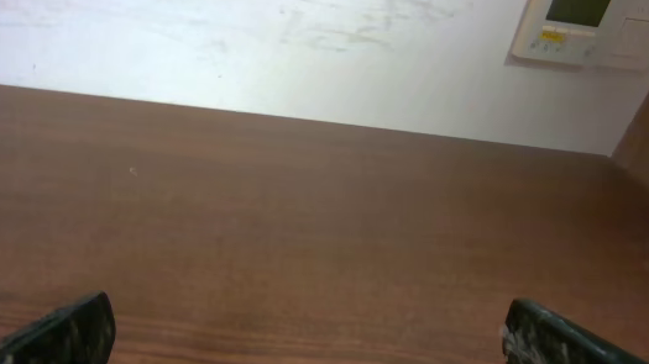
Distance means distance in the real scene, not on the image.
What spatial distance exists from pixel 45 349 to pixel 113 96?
60.1cm

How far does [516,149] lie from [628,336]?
36.2cm

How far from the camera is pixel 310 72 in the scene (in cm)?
58.4

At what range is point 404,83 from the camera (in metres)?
0.60

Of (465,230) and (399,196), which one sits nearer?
(465,230)

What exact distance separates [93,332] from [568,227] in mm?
514

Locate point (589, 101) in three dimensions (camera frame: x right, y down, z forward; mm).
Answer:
(413, -126, 633)

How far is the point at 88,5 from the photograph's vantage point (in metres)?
0.52

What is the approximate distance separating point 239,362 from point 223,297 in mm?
56

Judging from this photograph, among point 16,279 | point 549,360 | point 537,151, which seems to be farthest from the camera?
point 537,151

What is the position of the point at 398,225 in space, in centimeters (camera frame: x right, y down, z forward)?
(7.8, 4.5, 42.6)

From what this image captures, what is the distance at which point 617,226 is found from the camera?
0.50 metres

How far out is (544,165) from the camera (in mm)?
619

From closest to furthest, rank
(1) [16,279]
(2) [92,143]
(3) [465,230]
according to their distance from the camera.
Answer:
(1) [16,279]
(3) [465,230]
(2) [92,143]

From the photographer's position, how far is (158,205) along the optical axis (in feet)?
1.28

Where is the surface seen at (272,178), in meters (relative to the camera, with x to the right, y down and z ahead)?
(-0.061, -0.004, 0.466)

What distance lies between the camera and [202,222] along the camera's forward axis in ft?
1.25

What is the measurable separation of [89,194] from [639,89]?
0.77 meters

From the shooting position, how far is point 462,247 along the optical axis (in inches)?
16.23

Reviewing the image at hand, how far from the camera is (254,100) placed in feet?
1.98

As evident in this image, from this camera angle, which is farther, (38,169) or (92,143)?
(92,143)

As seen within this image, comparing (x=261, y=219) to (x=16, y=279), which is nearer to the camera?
(x=16, y=279)

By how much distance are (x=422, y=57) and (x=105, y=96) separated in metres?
0.47
